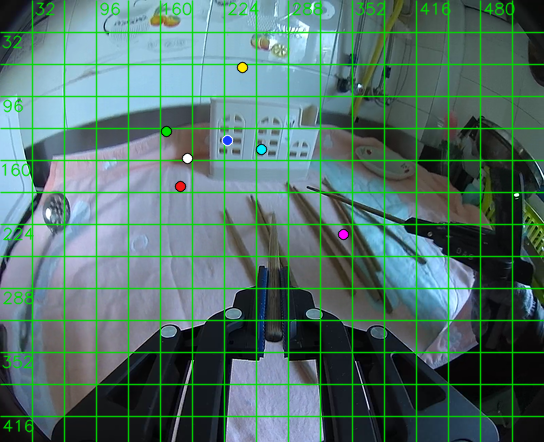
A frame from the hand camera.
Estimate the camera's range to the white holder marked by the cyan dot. Roughly 0.341 m
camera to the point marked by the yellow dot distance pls Roughly 0.372 m
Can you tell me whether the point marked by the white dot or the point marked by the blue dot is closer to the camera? The point marked by the blue dot
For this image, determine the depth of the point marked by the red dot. Roughly 0.324 m
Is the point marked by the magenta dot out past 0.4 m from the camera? Nope
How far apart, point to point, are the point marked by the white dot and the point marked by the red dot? Roughly 0.110 m
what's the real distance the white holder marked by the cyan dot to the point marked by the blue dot Roughly 0.060 m
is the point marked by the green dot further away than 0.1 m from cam Yep
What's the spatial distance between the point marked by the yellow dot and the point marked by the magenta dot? Roughly 0.405 m
